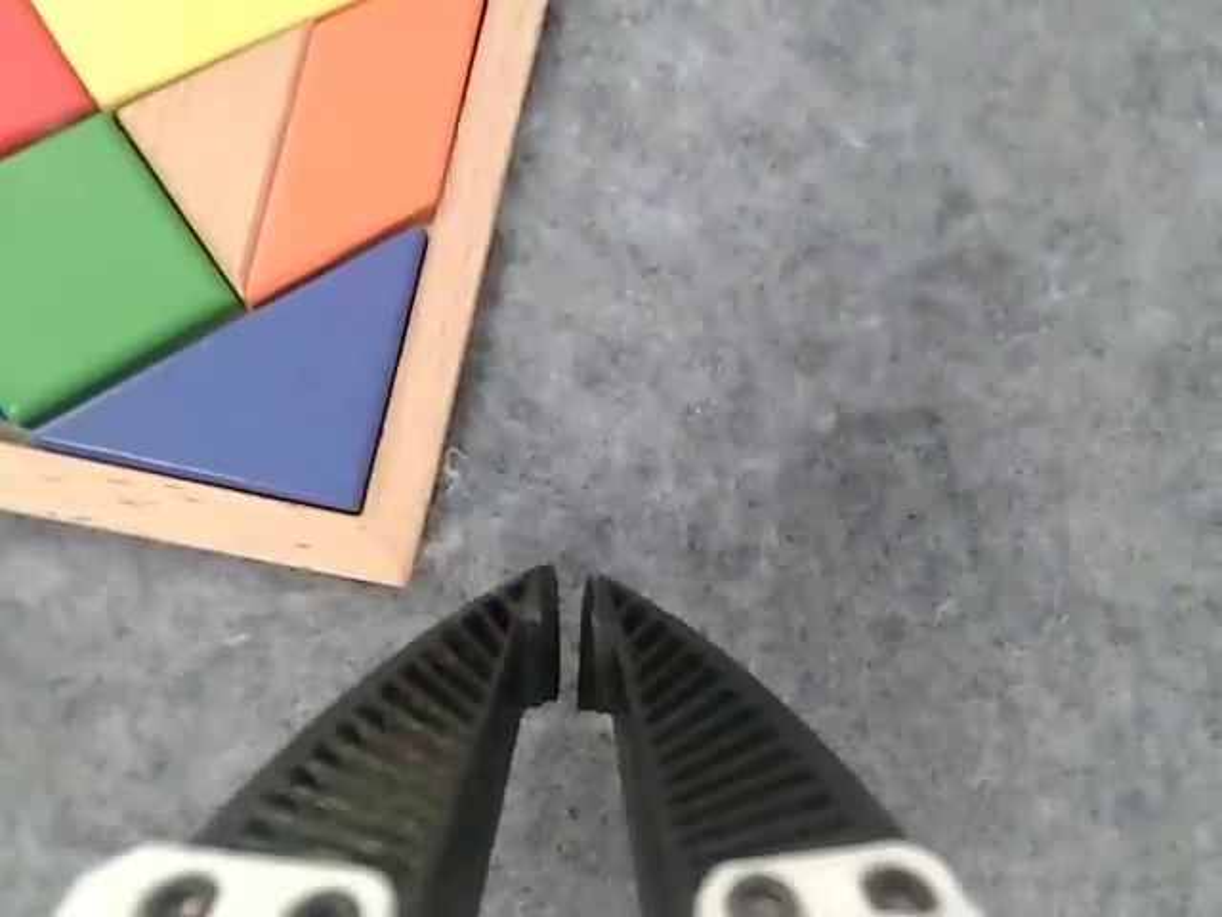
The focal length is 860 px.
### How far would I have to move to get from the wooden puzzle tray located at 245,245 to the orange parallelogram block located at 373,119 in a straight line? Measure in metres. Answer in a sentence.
Measured in 3D, the distance from the wooden puzzle tray located at 245,245 to the orange parallelogram block located at 373,119 is 0.030 m.

